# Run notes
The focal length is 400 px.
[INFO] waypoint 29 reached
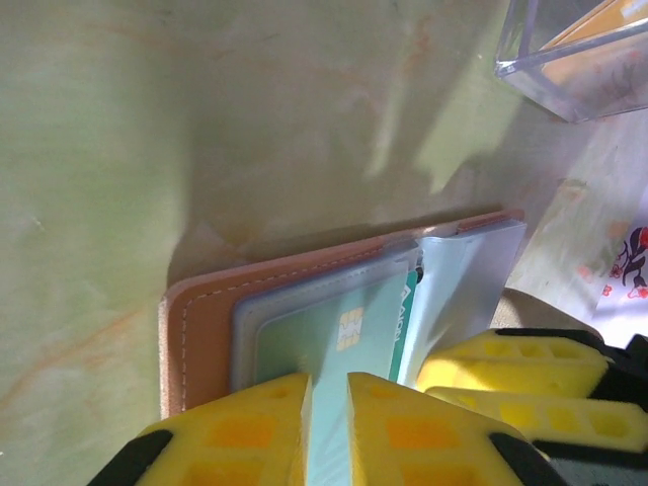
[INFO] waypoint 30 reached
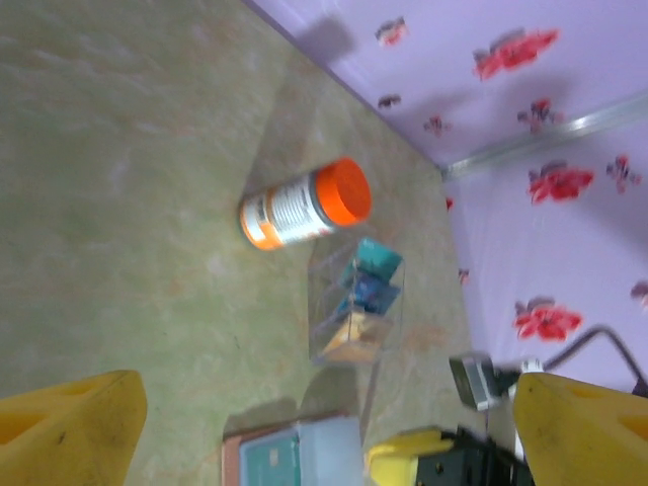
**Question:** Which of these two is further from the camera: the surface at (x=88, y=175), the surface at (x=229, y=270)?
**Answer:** the surface at (x=229, y=270)

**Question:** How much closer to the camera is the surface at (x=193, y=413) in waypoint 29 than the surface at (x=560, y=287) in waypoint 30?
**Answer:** 27.2 in

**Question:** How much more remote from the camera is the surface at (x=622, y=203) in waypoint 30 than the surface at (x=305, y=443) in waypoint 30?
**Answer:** roughly 15.3 in

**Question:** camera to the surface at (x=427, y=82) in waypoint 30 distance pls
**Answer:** roughly 25.2 in

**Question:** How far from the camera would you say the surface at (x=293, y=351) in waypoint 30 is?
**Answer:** roughly 14.6 in

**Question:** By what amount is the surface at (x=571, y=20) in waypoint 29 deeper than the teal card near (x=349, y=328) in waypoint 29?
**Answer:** roughly 0.8 in

